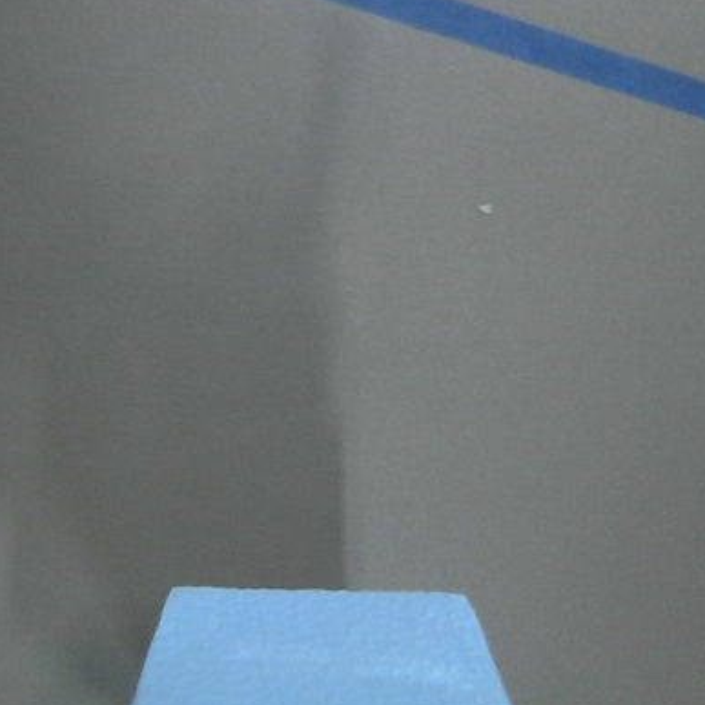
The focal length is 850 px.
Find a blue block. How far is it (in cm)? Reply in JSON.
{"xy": [261, 667], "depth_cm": 13.2}
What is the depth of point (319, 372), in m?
0.198
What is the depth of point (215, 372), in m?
0.193
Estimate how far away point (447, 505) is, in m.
0.203
